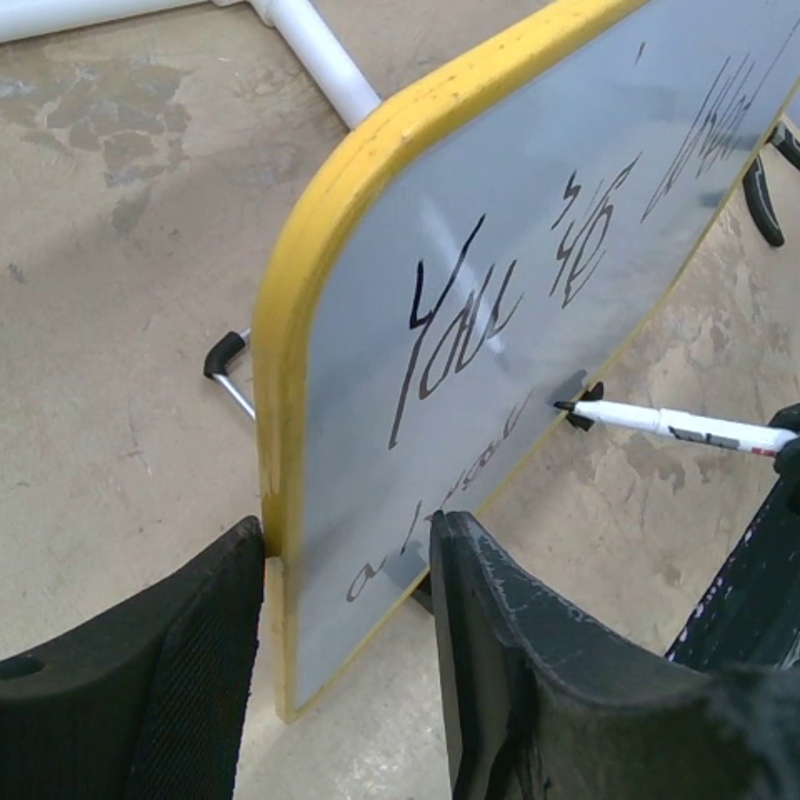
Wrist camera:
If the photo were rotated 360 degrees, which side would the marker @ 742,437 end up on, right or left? Right
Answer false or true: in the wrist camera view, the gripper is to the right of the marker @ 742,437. False
